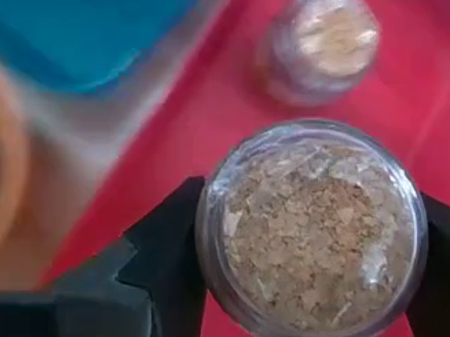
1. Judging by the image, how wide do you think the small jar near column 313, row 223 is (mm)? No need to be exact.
40 mm
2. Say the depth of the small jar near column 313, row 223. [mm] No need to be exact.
74 mm
